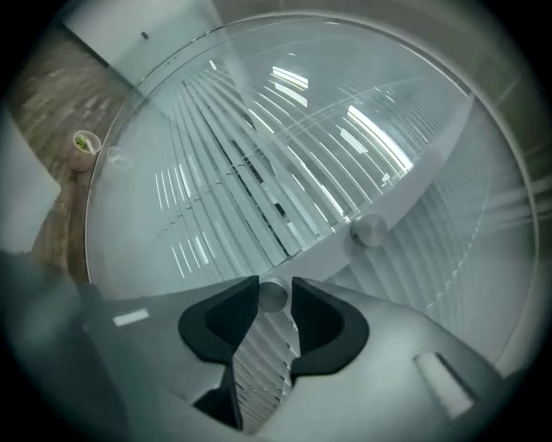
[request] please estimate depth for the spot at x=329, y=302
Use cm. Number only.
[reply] 6.6
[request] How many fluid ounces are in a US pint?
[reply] There are 16 US fluid ounces in a US pint.
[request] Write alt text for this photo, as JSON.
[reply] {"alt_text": "Fisheye view of a gripper with black fingertips reaching toward a round, clear, ribbed object with silvery knobs"}
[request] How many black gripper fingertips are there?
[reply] There are two black gripper fingertips.
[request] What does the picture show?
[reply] A wide-angle wrist-camera view shows a gripper with black fingertips in front of a large round, clear cover with pale ribs or slats behind it, with a wooden surface to the left.
